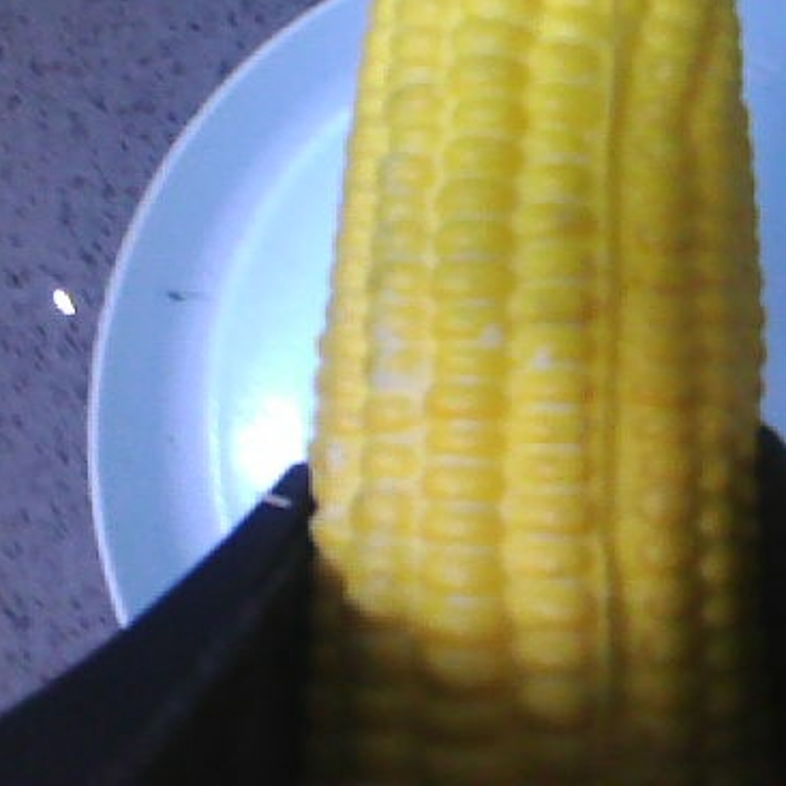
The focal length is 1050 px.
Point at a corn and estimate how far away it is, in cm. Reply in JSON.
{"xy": [536, 422], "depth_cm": 8.5}
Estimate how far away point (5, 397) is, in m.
0.234
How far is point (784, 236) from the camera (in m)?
0.207
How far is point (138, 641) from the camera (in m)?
0.073
